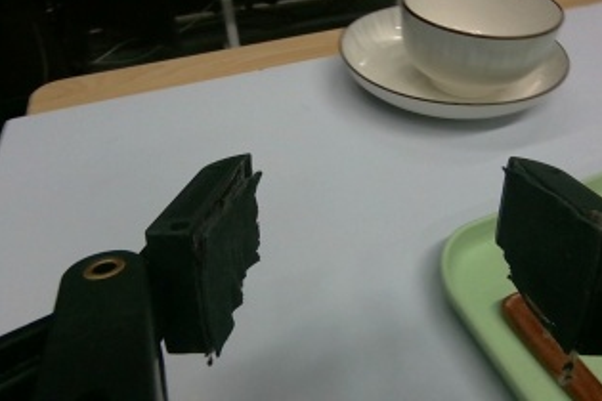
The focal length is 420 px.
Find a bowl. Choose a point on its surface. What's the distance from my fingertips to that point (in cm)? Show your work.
Where the fingertips would meet: pixel (375, 199), depth ~ 11.4 cm
Bowl: pixel (482, 23), depth ~ 33.4 cm
Ahead = object depth - fingertip depth = 33.4 - 11.4 = 22.0 cm
Right of the fingertips ~ 10.5 cm
Down from the fingertips ~ -12.7 cm
Straight-line distance = sqrt(ahead**2 + right**2 + down**2) = sqrt(22.0**2 + 10.5**2 + (-12.7)**2) = 27.5 cm
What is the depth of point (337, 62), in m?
0.39
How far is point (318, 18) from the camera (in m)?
2.05
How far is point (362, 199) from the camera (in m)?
0.25
